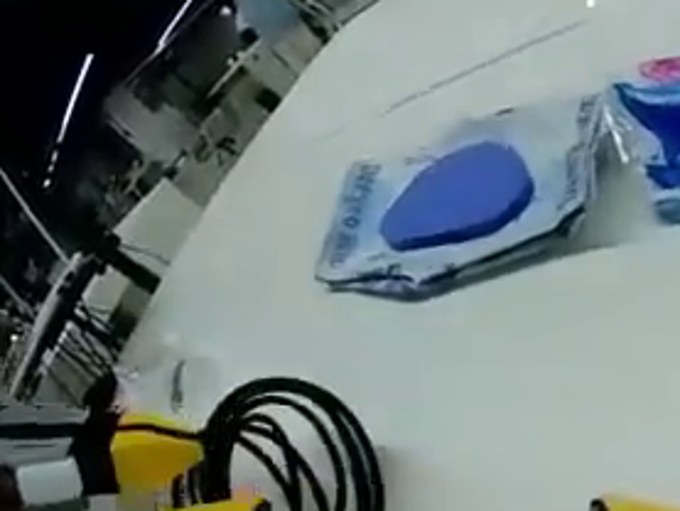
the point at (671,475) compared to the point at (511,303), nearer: The point at (671,475).
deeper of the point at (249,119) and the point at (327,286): The point at (249,119).
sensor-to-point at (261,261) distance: 52.1 cm.
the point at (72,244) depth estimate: 82.0 cm.
